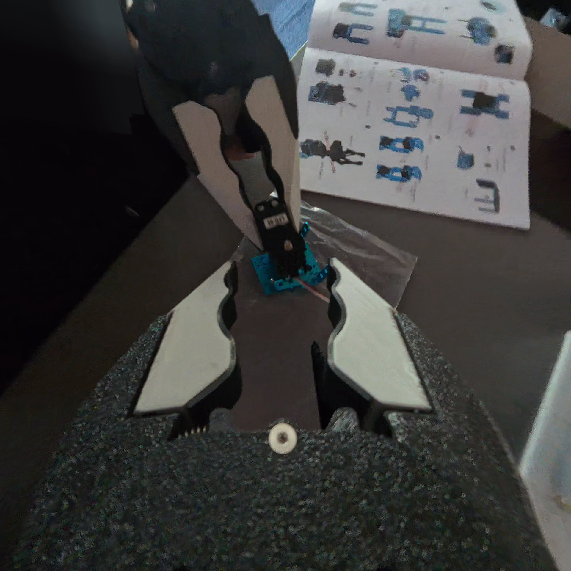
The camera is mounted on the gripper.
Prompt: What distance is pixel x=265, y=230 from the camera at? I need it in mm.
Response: ~155 millimeters

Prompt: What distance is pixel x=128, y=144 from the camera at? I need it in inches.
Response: ~9.1 inches

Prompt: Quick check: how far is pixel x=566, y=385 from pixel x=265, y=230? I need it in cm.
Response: ~32.1 centimeters

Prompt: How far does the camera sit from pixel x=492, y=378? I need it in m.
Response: ~0.234 meters

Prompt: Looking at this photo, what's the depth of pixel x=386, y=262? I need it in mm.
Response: ~257 millimeters

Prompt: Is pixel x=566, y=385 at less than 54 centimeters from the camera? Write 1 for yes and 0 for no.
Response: 1

